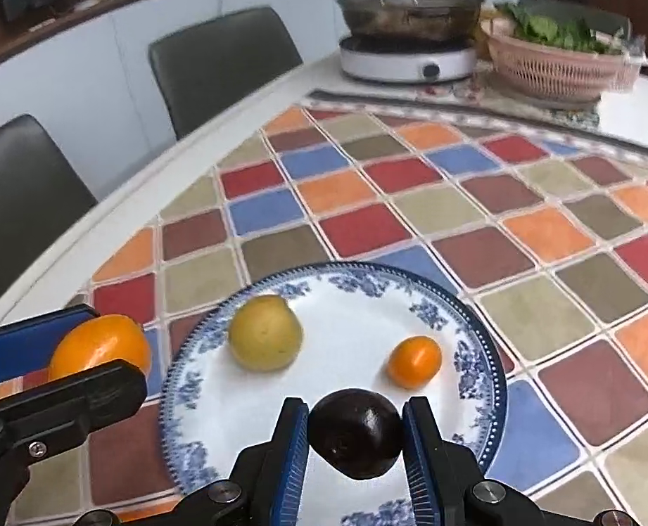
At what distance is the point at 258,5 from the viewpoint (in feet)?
4.357

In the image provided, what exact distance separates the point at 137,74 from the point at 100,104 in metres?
0.139

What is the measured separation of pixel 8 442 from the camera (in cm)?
7.5

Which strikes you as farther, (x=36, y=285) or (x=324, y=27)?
(x=324, y=27)

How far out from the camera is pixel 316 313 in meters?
0.314

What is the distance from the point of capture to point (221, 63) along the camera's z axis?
2.722 feet

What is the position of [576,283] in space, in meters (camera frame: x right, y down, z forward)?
(0.203, 0.014, 0.308)

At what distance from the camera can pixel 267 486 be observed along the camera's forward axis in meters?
0.079

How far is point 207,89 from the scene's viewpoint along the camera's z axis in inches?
32.06

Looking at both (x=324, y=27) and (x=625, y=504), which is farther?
(x=324, y=27)

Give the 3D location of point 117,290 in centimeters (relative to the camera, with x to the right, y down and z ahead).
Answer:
(-19.3, 2.3, 37.4)

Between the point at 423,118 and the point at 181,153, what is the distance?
1.116ft

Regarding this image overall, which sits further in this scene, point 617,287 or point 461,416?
point 617,287

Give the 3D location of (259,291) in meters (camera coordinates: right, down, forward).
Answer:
(-0.049, 0.021, 0.329)

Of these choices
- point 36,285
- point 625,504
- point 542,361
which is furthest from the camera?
point 36,285

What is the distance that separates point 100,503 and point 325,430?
210mm

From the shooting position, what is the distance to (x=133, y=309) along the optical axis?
352 mm

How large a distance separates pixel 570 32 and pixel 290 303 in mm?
686

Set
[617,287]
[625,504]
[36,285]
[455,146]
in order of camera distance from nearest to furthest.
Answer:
[625,504] → [617,287] → [36,285] → [455,146]

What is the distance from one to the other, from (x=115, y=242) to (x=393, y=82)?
0.521m

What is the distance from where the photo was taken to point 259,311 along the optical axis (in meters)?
0.265

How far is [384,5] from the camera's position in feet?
1.971

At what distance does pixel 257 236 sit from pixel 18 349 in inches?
11.56
